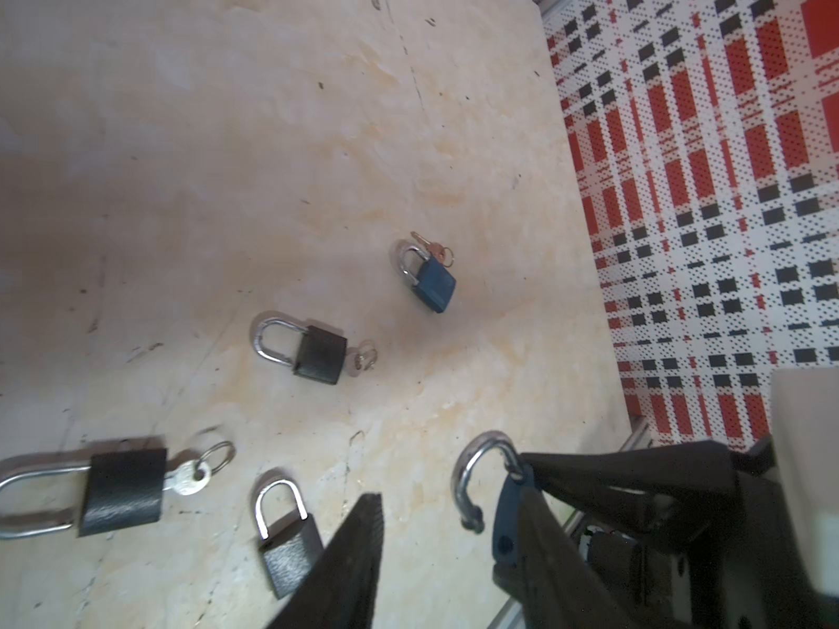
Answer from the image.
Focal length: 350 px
A stop to keep the dark padlock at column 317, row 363 from being shoved away by the gripper should go on which side of the dark padlock, left or right, in the camera's view? -> left
Suppose the dark padlock and the silver key at column 184, row 483 trade spots. Would the dark padlock then be the one farther right in the image? -> no
Should a centred tool travel towards or away from the left side of the frame to grab the silver key at column 184, row 483? -> towards
Going from the top of the image toward the bottom, which do you get to later: the dark padlock or the silver key at column 184, row 483? -> the silver key
